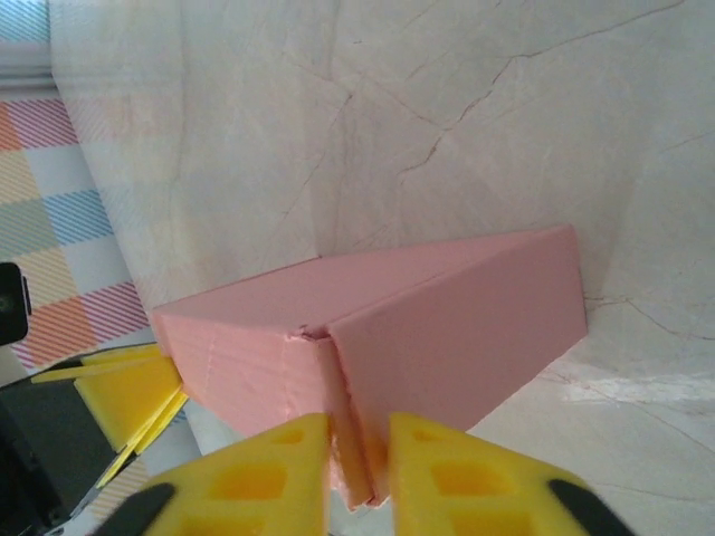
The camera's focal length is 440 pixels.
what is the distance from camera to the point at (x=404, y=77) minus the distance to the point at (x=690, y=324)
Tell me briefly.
Around 5.2 cm, I think.

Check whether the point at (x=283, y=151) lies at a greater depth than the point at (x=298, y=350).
yes

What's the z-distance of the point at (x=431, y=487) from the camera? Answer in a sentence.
I'd say 6.3 cm.

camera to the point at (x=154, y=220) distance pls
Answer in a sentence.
I'd estimate 51.0 cm.

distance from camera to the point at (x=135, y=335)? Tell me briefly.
About 74.7 cm from the camera.

